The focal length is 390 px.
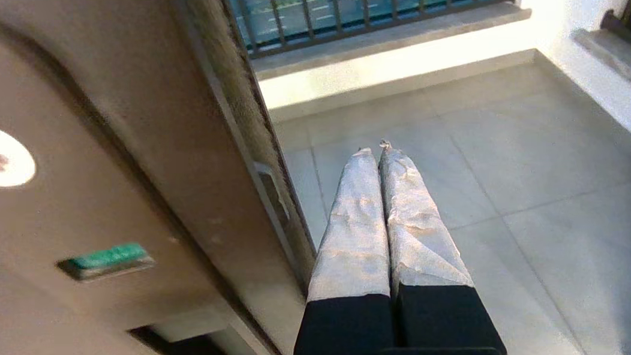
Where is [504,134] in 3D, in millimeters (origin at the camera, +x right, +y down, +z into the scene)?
(793, -185, 1571)

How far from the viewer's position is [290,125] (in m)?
1.840

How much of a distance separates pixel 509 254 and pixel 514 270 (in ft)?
0.183

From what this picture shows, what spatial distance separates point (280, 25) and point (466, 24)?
0.861 m

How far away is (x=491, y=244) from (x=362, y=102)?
92.3cm

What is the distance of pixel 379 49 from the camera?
1707 mm

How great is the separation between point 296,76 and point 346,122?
0.303 m

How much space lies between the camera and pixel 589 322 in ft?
3.406

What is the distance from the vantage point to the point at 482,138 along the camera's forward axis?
1.573 meters

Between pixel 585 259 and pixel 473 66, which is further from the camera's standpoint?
pixel 473 66

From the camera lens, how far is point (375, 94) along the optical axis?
1.876m

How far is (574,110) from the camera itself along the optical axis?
158.8cm

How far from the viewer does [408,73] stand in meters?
1.826

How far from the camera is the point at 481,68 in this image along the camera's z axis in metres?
1.906

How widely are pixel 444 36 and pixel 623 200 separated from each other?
100.3cm

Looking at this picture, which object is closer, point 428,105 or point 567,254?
point 567,254

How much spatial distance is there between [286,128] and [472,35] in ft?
3.161

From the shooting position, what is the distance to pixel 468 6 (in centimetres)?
189.6

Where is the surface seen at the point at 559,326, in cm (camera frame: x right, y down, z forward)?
(69.9, 42.7, 104.7)

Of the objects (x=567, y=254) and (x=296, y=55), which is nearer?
(x=567, y=254)

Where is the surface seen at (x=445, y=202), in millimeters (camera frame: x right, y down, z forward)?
(478, 89, 1392)
